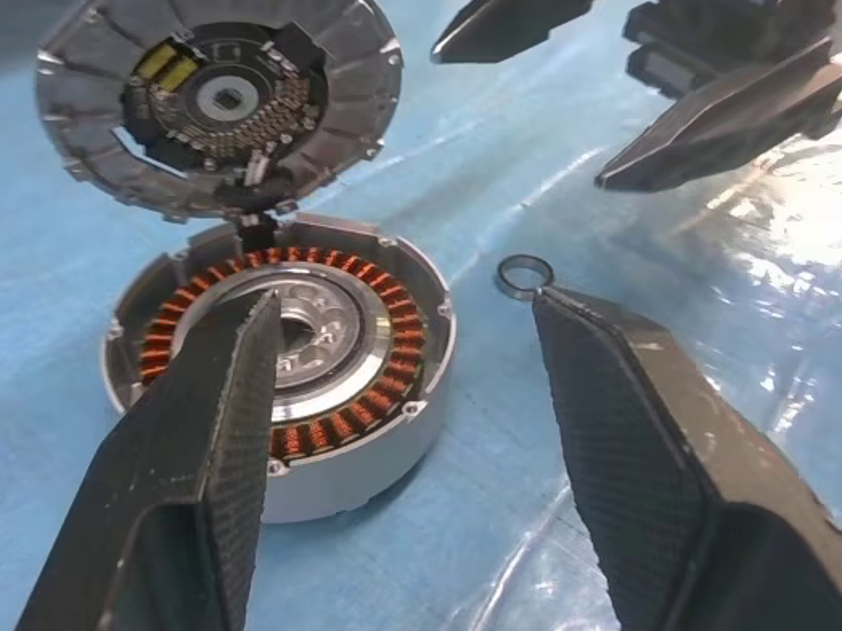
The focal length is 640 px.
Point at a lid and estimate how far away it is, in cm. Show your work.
Location: (219, 77)
Edge pixels: (37, 95), (400, 62)
Span in the image = sqrt((400 - 37)^2 + (95 - 62)^2) = 364 px
Real span: about 8.7 cm
Distance from the camera = focal length * real span / span in the image = 640 * 8.7 / 364 = 15.3 cm
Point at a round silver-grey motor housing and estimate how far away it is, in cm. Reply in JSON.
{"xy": [344, 342], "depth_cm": 16.3}
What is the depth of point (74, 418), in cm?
18.9
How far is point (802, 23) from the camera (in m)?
0.182
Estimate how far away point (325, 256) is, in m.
0.189
